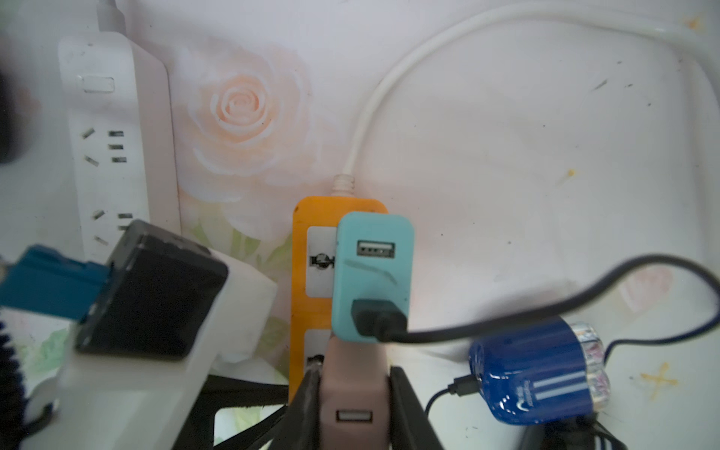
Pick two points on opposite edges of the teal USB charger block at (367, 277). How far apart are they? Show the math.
Actual size ≈ 2.8 cm
Opposite edges: (334, 275), (410, 280)
Size in the image = √((410 − 334)² + (280 − 275)²) = 76 px
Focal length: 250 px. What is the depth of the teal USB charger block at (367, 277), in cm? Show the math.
Depth = focal length × actual size / size in the image = 250 × 2.8 / 76 = 9.2 cm
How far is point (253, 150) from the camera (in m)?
0.162
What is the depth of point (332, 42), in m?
0.154
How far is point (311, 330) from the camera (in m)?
0.136
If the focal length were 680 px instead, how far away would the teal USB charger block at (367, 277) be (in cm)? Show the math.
Depth = focal length × actual size / size in the image = 680 × 2.8 / 76 = 25.1 cm
